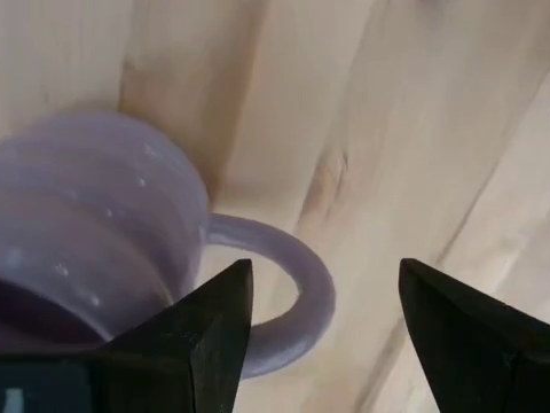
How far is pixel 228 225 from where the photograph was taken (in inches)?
6.66

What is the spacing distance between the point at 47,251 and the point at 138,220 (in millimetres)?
28

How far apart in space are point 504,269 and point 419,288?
17.0cm

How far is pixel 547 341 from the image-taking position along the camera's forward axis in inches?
2.26

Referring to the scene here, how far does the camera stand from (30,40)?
0.514ft

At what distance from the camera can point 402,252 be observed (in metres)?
0.21

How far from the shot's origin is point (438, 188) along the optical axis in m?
0.19

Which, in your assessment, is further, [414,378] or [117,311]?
[414,378]

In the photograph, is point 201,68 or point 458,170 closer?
point 201,68

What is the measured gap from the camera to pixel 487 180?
19.1 centimetres

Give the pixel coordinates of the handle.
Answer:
[289, 301]

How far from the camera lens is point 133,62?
16.1 centimetres

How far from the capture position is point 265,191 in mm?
190

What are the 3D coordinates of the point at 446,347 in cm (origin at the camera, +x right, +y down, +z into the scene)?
(3.7, 3.0, 7.7)

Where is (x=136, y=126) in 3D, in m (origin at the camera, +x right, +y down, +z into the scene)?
(-0.055, -0.032, 0.153)

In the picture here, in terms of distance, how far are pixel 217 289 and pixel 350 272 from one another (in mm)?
146

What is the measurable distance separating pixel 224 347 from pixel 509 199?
187 millimetres

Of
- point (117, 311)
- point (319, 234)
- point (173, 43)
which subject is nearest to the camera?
point (117, 311)
